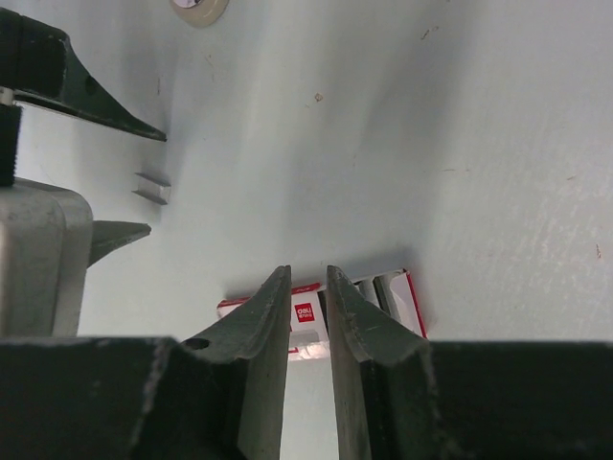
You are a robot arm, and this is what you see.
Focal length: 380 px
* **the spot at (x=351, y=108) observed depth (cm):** 18.7
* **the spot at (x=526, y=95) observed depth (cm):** 15.7
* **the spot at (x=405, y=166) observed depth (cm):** 18.1
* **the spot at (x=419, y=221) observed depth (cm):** 18.4
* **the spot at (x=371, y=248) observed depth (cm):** 19.6
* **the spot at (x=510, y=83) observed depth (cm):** 15.9
